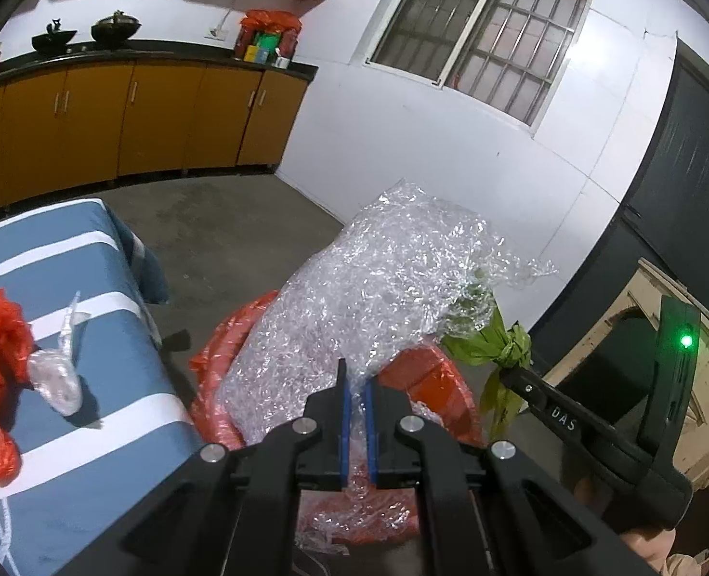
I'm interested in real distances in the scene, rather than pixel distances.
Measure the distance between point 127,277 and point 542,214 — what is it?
4.522 ft

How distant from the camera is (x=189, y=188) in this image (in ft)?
4.740

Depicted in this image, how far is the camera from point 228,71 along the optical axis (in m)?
1.205

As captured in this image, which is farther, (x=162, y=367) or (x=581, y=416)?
(x=162, y=367)

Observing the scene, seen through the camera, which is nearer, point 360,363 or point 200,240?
point 360,363

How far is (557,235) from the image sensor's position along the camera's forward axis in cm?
104.8

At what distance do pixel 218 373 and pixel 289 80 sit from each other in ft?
6.364

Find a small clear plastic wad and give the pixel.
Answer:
(58, 375)

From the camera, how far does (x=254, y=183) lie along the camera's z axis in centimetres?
178.6

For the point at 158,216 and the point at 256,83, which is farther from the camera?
the point at 256,83

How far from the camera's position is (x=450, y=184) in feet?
4.293

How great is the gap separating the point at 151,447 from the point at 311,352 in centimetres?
14.6

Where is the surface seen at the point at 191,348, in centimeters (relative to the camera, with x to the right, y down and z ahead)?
(-47.7, 17.4, 75.9)

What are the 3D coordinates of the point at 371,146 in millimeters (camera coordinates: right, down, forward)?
(91, -786, 1512)

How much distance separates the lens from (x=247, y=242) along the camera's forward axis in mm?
1269

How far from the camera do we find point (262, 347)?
0.467 feet

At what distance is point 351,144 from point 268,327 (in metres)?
1.674

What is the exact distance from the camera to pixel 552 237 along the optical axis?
1.065m
